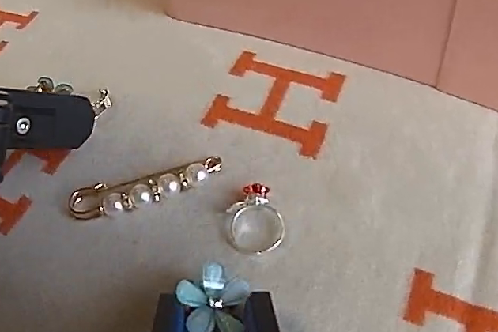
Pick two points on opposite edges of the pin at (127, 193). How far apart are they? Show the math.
Physical size ≈ 5.3 cm
Edge pixels: (68, 208), (219, 172)
Apparent size = √((219 − 68)² + (208 − 172)²) = 155 px
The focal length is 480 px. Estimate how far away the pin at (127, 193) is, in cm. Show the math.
Distance = focal length × physical size / apparent size = 480 × 5.3 / 155 = 16.4 cm
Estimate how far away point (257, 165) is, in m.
0.162
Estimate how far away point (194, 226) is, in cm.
15.1
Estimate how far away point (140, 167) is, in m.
0.169
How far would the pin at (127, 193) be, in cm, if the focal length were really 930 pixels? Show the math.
Distance = focal length × physical size / apparent size = 930 × 5.3 / 155 = 31.8 cm
